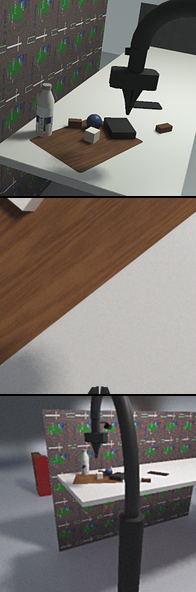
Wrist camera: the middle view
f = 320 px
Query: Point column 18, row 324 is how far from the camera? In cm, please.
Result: 33.1
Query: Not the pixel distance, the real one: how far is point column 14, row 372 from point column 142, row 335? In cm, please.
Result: 14.2
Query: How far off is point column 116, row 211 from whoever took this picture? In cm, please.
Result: 29.6
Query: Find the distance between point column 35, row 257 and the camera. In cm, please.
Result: 31.2
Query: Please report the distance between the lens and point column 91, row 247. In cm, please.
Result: 30.6
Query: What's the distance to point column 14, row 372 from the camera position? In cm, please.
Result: 34.6
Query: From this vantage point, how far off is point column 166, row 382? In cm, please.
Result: 33.6
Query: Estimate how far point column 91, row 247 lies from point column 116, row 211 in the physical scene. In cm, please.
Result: 4.0
